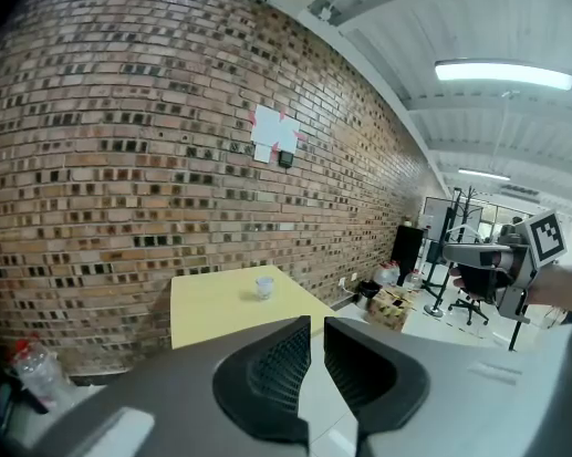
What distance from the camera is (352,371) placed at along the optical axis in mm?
68

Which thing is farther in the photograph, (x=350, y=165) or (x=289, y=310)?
(x=350, y=165)

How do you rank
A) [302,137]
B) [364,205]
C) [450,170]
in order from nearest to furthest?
[302,137] < [364,205] < [450,170]

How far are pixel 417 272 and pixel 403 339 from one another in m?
2.50

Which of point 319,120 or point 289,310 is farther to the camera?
point 319,120

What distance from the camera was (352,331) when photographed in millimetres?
79

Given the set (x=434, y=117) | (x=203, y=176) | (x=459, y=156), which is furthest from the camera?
(x=459, y=156)

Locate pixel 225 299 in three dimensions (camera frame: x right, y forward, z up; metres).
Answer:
(-0.271, 0.687, -0.303)

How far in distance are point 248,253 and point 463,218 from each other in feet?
7.99

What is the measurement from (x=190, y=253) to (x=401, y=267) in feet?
8.49

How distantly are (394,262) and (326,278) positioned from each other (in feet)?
4.23

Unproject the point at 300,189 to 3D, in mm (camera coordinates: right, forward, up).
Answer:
(94, 1117, 263)

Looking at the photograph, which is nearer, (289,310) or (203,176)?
(289,310)

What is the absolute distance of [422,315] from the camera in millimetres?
1531

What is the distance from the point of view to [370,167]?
1.49 meters

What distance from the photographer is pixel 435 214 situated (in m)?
2.60

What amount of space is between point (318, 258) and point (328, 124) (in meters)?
1.06

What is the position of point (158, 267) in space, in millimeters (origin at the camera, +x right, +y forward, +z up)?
(-647, 751, -184)

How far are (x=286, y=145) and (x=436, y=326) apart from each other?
7.996ft

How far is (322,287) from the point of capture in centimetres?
149.3

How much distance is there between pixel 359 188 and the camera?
146.6 cm

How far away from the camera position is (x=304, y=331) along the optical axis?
93mm

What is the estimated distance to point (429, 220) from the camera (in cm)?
246.4
